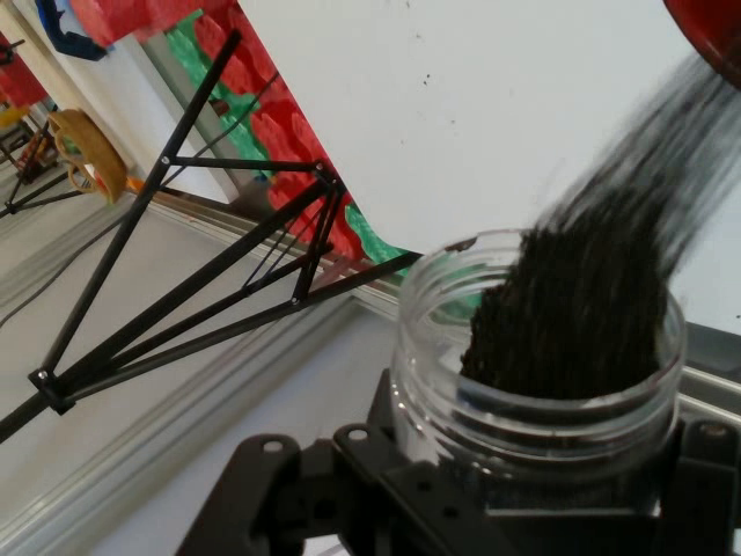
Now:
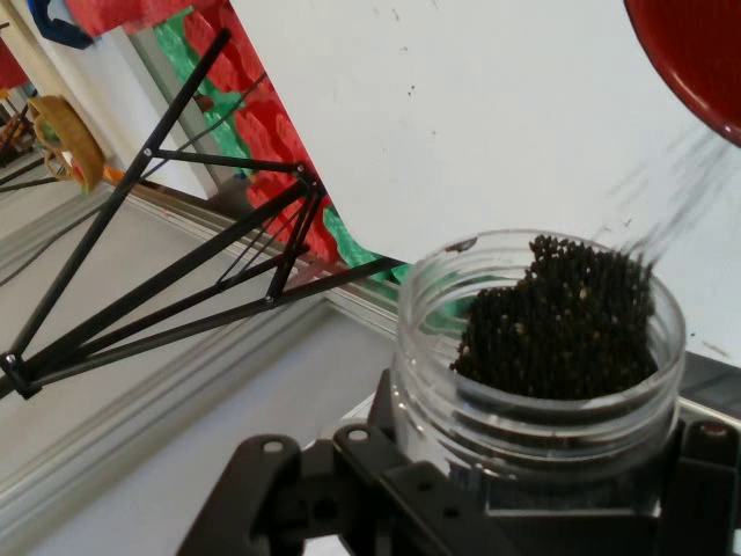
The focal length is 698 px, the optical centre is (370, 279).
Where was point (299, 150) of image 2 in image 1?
[316, 148]
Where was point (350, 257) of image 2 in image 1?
[375, 254]
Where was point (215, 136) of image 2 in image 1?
[233, 139]
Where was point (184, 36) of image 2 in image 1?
[196, 40]
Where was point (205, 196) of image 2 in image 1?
[226, 200]
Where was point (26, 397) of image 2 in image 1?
[60, 413]
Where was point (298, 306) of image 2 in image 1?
[325, 306]
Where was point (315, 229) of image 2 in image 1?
[338, 227]
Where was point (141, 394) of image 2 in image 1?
[175, 402]
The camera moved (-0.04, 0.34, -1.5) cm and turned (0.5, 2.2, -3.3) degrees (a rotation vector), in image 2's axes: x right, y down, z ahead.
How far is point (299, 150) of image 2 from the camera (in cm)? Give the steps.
Same point in image 1: (316, 148)
Lens distortion: small
Corrected for the turn = (316, 148) rotated by (-0.5, -2.2, 3.3) degrees = (297, 150)
Shift in x = 297 - 299 = -2 px, too small to triangulate
Estimated depth ≈ 94.2 cm
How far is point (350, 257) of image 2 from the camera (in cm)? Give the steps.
Same point in image 1: (375, 254)
Lens distortion: small
Corrected for the turn = (375, 254) rotated by (-0.5, -2.2, 3.3) degrees = (349, 260)
Shift in y = 260 - 257 = 3 px, too small to triangulate
Estimated depth ≈ 104.0 cm
